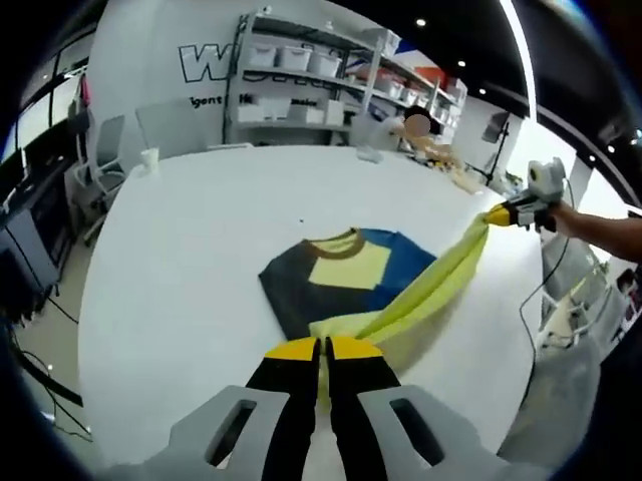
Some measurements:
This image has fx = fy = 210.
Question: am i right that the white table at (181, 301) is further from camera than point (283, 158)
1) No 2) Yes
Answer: 1

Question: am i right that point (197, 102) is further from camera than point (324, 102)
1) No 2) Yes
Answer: 1

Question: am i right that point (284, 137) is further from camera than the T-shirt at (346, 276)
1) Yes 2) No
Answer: 1

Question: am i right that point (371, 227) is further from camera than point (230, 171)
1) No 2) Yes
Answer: 1

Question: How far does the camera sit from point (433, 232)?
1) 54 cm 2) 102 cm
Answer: 1

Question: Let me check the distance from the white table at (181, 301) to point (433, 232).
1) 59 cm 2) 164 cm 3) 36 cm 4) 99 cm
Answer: 1

